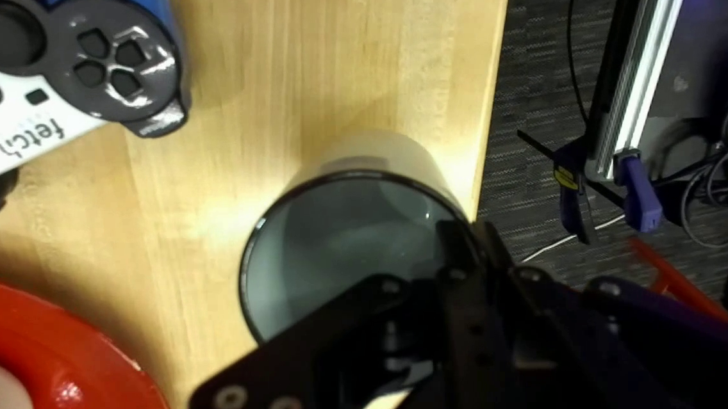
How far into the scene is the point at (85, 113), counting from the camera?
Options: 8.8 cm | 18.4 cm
18.4 cm
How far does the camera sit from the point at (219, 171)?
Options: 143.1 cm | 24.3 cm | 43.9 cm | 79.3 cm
24.3 cm
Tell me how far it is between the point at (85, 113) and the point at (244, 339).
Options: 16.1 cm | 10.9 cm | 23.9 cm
16.1 cm
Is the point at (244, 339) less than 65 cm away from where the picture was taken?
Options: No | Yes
Yes
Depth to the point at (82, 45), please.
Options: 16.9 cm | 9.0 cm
16.9 cm
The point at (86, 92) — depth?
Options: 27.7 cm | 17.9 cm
17.9 cm
